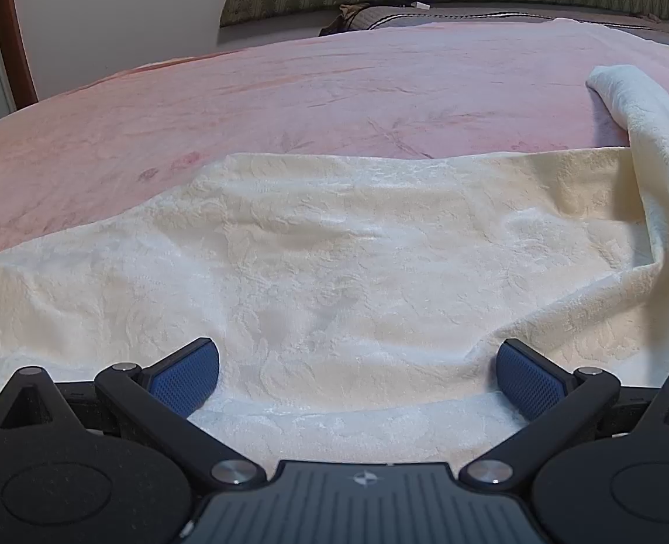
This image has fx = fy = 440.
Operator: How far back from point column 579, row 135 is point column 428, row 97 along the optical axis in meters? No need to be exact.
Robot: About 0.08 meters
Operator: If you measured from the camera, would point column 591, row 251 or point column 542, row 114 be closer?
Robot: Point column 591, row 251
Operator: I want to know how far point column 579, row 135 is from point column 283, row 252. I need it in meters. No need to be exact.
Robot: About 0.25 meters
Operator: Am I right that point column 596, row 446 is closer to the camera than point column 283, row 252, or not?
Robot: Yes
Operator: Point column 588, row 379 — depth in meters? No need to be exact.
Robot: About 0.09 meters
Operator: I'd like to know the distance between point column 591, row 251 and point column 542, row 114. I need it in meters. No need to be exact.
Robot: About 0.19 meters
